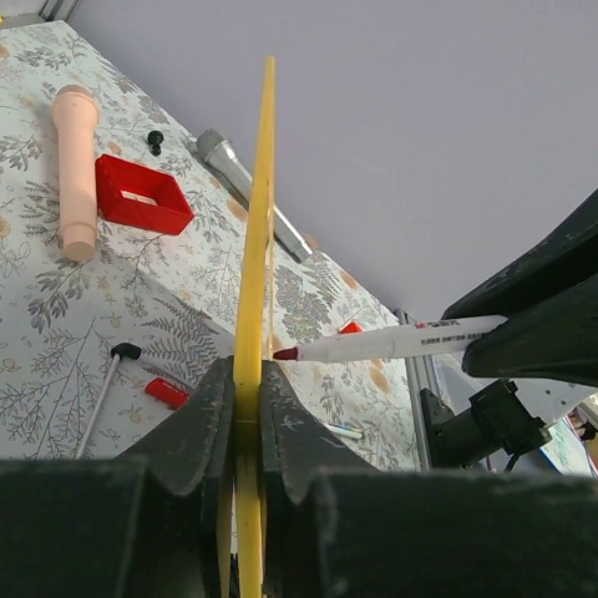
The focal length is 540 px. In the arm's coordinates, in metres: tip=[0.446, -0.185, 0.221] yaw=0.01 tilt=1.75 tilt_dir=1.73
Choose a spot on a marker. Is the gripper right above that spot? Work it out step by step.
Marker: at (427, 336)
Spot straight below the gripper: left of the picture
Error right in the picture ≈ 0.042 m
Error up in the picture ≈ 0.015 m
Picture right, in the arm's axes = (cos(yaw), sin(yaw)) = (cos(0.01), sin(0.01)) = (1.000, 0.010)
Picture up, in the arm's axes = (-sin(yaw), cos(yaw)) = (-0.010, 1.000)
Move = error right * picture right + error up * picture up = 0.042 * (1.000, 0.010) + 0.015 * (-0.010, 1.000) = (0.042, 0.015) m
Target = tip + move = (0.446, -0.185) + (0.042, 0.015) = (0.488, -0.170) m
Distance to move = sqrt(0.042^2 + 0.015^2) = 0.045 m
Lined up (within 0.02 m)? 0.045 >= 0.02, so no
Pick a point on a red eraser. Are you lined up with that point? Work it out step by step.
Red eraser: at (160, 389)
Spot straight below the gripper: left of the picture
Error right in the picture ≈ 0.069 m
Error up in the picture ≈ 0.189 m
Picture right, in the arm's axes = (cos(yaw), sin(yaw)) = (cos(0.01), sin(0.01)) = (1.000, 0.010)
Picture up, in the arm's axes = (-sin(yaw), cos(yaw)) = (-0.010, 1.000)
Move = error right * picture right + error up * picture up = 0.069 * (1.000, 0.010) + 0.189 * (-0.010, 1.000) = (0.067, 0.190) m
Target = tip + move = (0.446, -0.185) + (0.067, 0.190) = (0.513, 0.005) m
Distance to move = sqrt(0.067^2 + 0.190^2) = 0.201 m
Lined up (within 0.02 m)? 0.201 >= 0.02, so no
